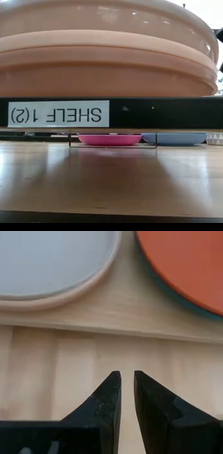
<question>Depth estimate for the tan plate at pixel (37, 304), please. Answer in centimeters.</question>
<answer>16.5 centimetres</answer>
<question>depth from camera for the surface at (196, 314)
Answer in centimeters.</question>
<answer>21.5 centimetres</answer>
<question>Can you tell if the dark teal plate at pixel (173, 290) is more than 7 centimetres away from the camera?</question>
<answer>yes</answer>
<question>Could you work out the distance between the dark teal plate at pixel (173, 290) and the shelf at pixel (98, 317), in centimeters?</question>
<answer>7.4 centimetres</answer>
